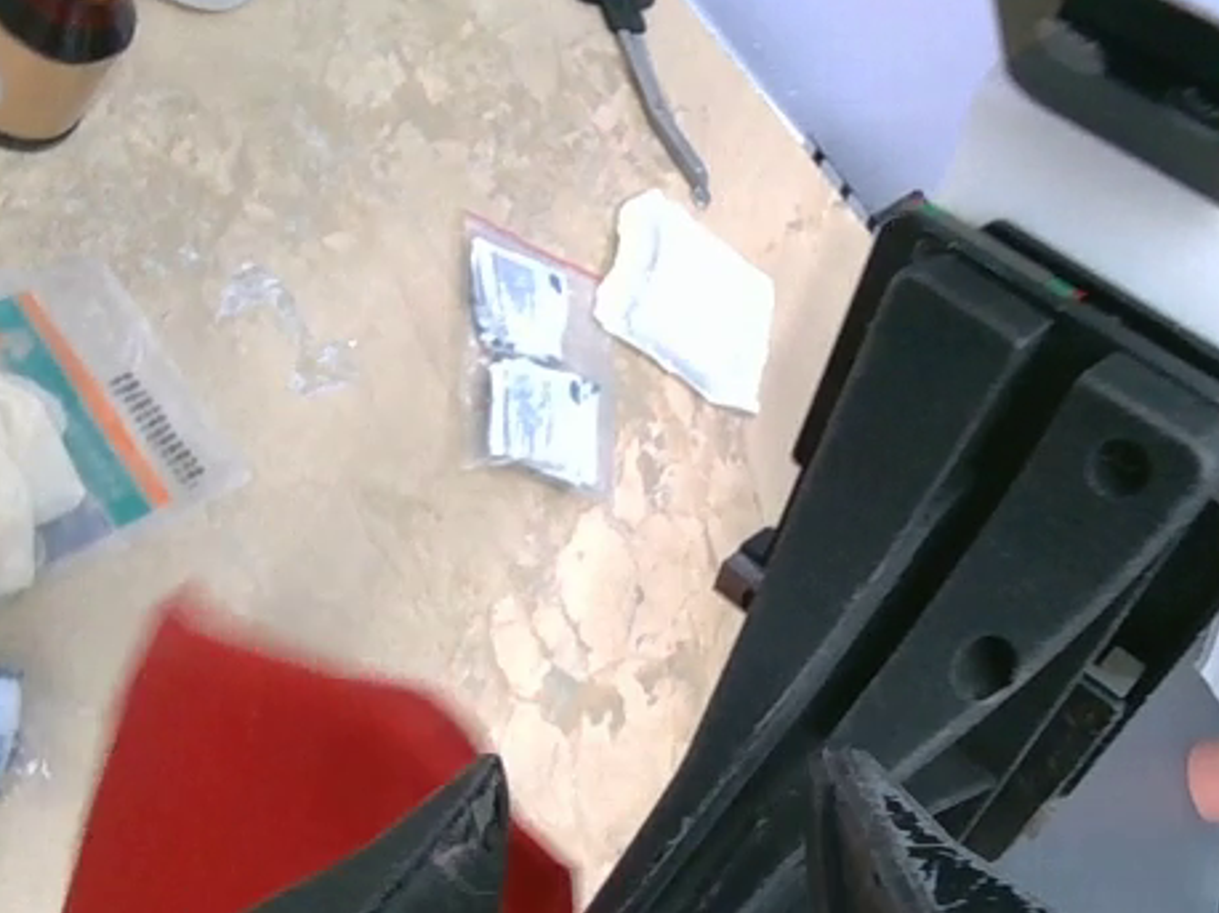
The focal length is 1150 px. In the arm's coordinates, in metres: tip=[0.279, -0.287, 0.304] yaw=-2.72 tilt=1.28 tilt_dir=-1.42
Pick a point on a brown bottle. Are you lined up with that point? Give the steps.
Brown bottle: at (35, 33)
Spot straight below the gripper: (66, 892)
Offset right in the image ≈ -0.070 m
Offset up in the image ≈ 0.237 m
Image right, in the arm's axes = (cos(yaw), sin(yaw)) = (cos(-2.72), sin(-2.72)) = (-0.912, -0.409)
Image up, in the arm's axes = (-sin(yaw), cos(yaw)) = (0.409, -0.912)
Move = offset right * image right + offset up * image up = -0.070 * (-0.912, -0.409) + 0.237 * (0.409, -0.912) = (0.161, -0.188) m
Goal = tip + move = (0.279, -0.287) + (0.161, -0.188) = (0.440, -0.475) m
Length of the move = sqrt(0.161^2 + (-0.188)^2) = 0.248 m
Lined up (within 0.02 m)? 0.248 >= 0.02, so no
